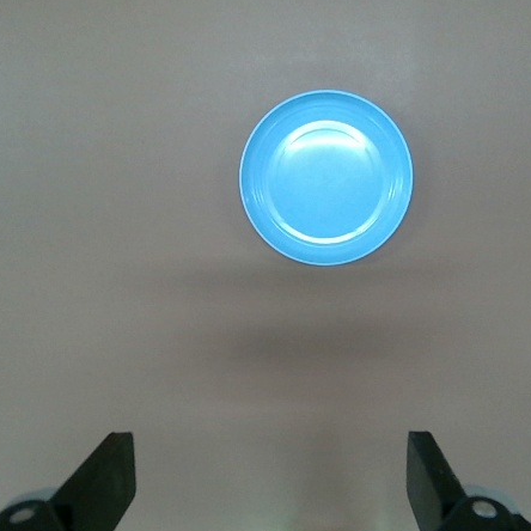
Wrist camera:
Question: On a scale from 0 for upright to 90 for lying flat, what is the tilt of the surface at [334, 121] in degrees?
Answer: 81

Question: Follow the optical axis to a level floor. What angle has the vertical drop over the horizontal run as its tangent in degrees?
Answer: 76

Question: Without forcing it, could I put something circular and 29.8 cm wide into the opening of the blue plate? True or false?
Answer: false

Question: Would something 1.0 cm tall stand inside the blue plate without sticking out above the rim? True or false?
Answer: true

